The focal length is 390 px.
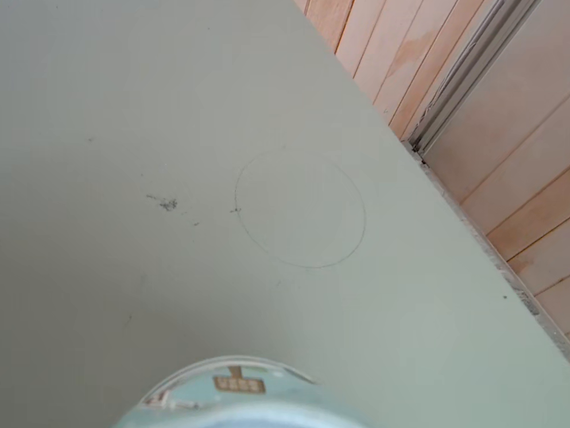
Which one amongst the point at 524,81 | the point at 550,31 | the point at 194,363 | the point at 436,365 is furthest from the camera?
the point at 524,81

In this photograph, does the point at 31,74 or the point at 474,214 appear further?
the point at 474,214

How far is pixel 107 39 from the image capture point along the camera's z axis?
0.201m

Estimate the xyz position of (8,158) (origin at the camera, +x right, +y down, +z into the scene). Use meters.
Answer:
(-0.116, -0.022, 0.150)

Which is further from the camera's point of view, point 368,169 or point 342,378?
point 368,169

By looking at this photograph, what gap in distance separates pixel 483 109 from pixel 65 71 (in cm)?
70.8

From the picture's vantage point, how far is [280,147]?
192 mm

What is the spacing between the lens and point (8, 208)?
0.139 m

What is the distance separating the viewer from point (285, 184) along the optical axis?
0.181 metres

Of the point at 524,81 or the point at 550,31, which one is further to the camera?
the point at 524,81

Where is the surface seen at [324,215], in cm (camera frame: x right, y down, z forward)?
(1.6, 0.1, 17.7)

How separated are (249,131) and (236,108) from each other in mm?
15

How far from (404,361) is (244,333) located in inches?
2.44

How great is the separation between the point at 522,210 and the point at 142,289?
73.5cm

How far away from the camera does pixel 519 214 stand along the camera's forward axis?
721 mm

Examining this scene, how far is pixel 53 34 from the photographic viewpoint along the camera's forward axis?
0.194m

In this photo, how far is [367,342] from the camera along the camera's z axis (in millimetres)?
150

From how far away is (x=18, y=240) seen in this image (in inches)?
5.24

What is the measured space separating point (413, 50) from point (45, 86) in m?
0.574

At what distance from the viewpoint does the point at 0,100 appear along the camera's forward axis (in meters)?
0.164

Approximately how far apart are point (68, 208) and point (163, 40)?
11.1cm

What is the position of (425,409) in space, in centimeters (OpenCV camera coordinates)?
(5.0, 6.6, 14.2)

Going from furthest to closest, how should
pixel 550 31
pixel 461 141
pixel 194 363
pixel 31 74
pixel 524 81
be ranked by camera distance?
1. pixel 461 141
2. pixel 524 81
3. pixel 550 31
4. pixel 31 74
5. pixel 194 363
